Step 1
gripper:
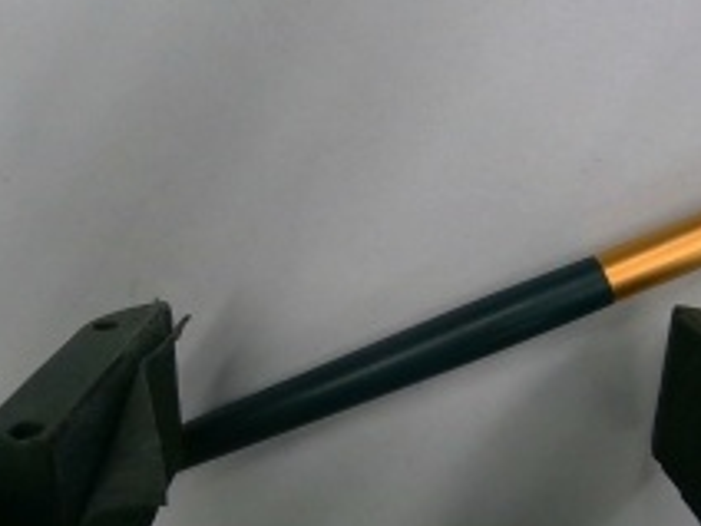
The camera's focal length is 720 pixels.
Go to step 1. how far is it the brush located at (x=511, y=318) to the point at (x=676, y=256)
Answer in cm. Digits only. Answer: 2.4
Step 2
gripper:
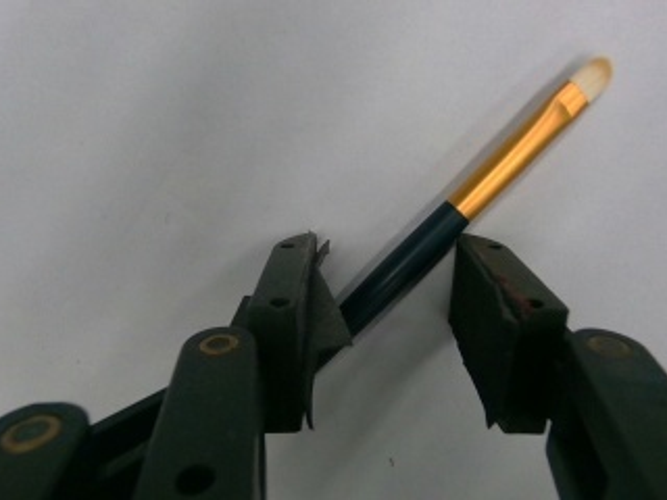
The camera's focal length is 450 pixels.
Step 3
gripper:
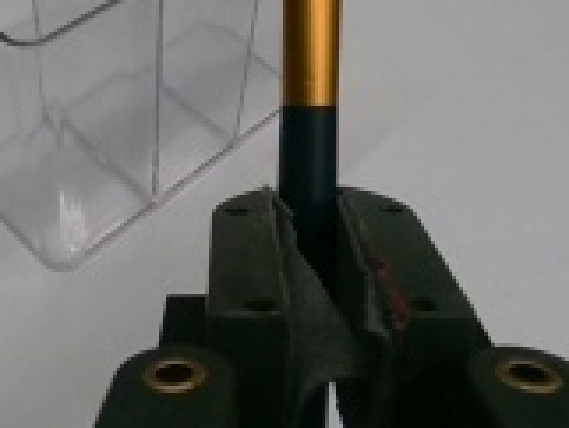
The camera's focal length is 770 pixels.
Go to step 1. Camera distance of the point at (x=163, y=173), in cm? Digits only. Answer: 10.6
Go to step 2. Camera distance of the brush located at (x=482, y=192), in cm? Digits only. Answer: 9.9
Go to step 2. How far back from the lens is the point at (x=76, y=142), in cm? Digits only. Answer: 10.0
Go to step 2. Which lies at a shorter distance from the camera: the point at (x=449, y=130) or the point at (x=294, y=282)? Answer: point at (x=294, y=282)
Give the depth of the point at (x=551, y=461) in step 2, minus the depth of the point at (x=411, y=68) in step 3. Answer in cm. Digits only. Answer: -26.5
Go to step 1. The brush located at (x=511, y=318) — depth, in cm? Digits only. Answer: 10.1
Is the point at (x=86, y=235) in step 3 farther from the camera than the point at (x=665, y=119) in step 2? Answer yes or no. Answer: yes
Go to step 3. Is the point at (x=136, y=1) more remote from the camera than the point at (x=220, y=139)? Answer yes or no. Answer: no
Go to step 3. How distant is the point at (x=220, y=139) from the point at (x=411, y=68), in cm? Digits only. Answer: 10.1
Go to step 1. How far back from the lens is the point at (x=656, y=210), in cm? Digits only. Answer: 10.2
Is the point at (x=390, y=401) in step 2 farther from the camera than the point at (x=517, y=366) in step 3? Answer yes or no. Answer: yes
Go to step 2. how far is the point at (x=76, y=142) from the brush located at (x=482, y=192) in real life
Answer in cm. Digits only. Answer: 9.1
